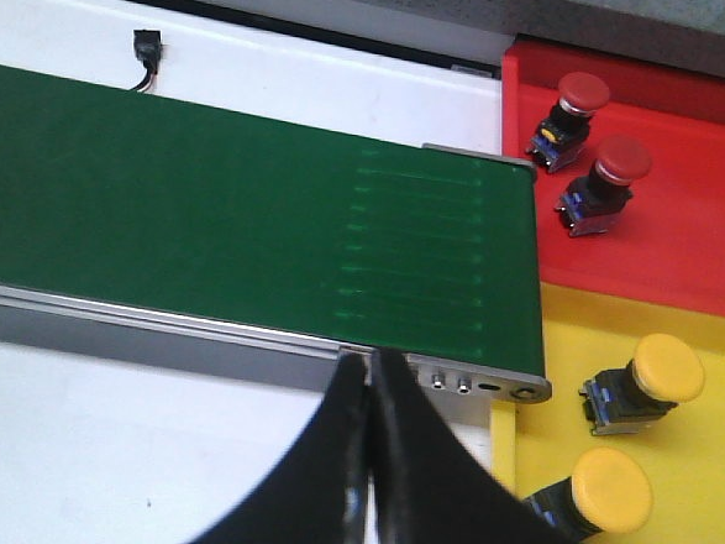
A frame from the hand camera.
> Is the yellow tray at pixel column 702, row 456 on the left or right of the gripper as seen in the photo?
right
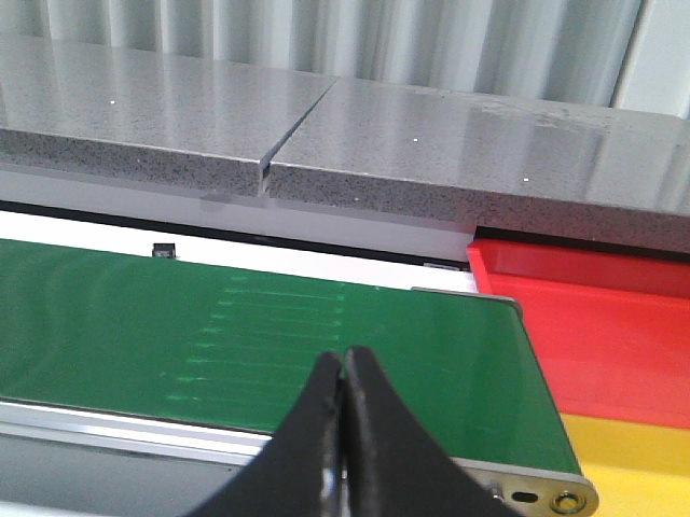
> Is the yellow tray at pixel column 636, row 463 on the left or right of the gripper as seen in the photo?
right
